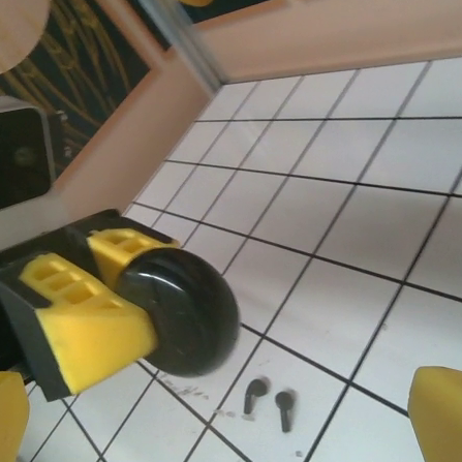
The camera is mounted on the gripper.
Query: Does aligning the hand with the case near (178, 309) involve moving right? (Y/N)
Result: N.
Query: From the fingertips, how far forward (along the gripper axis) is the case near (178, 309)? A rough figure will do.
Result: 4 cm.
